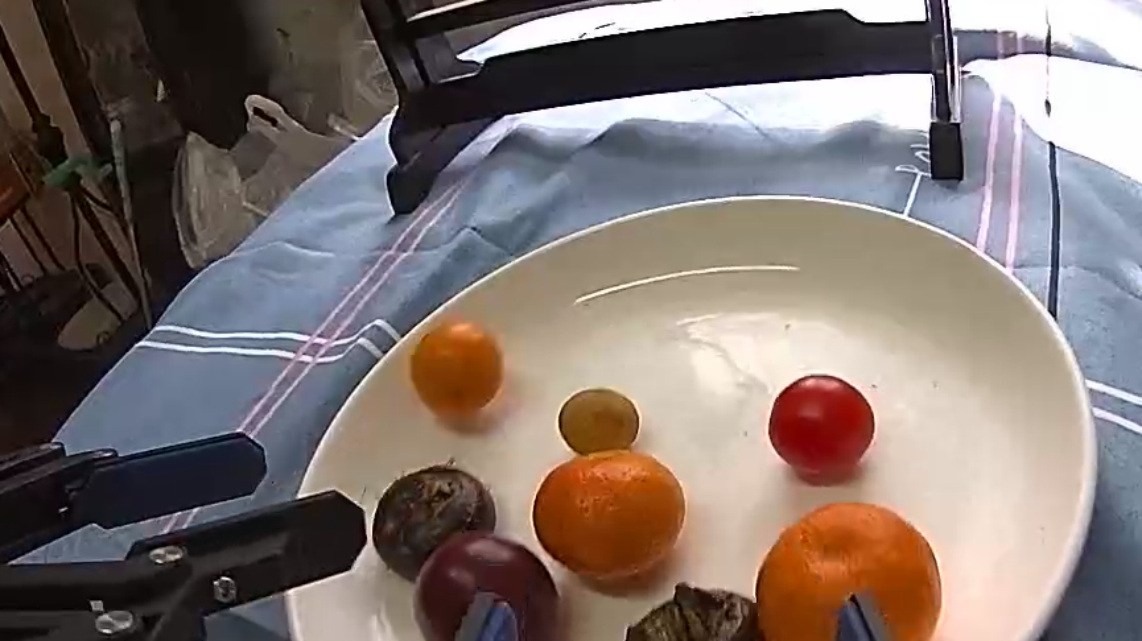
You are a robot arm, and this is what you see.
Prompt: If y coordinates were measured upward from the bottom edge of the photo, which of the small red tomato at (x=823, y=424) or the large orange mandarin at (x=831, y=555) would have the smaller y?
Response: the large orange mandarin

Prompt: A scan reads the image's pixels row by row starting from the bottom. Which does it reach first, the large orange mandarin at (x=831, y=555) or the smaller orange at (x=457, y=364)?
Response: the large orange mandarin

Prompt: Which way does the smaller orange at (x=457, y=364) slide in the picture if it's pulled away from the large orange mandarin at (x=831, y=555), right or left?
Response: left

